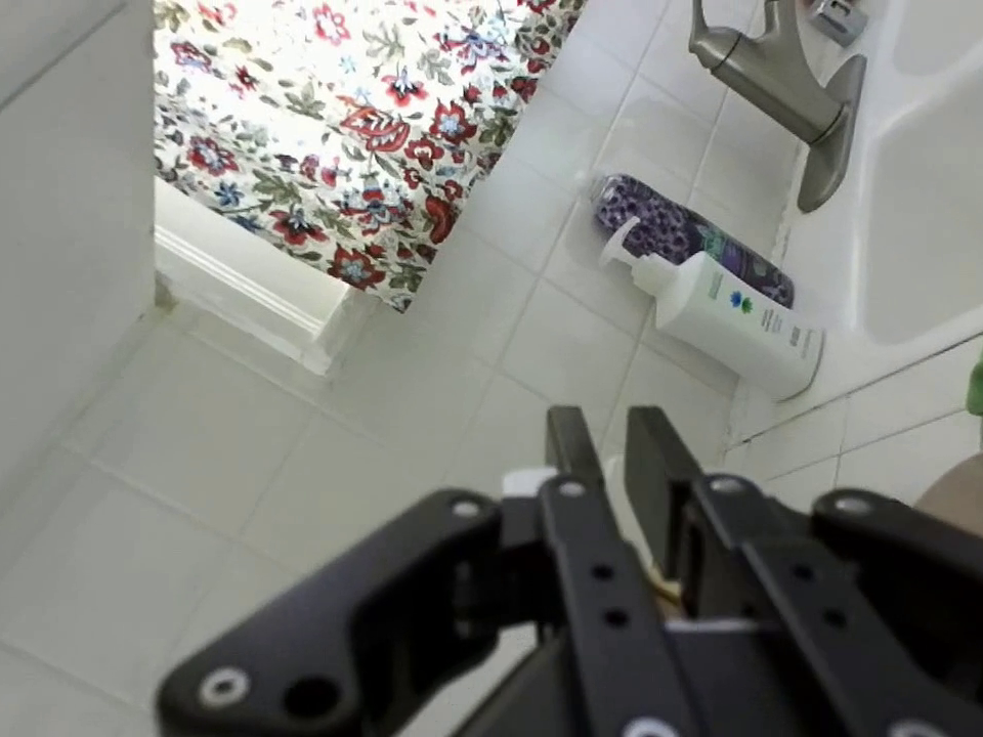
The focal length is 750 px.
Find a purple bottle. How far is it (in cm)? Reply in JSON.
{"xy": [683, 230], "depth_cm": 72.9}
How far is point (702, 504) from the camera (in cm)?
12.3
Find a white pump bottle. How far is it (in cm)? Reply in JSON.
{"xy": [739, 317], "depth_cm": 62.8}
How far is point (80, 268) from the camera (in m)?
0.386
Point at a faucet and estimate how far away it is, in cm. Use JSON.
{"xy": [775, 82], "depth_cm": 85.6}
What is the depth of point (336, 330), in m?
0.558
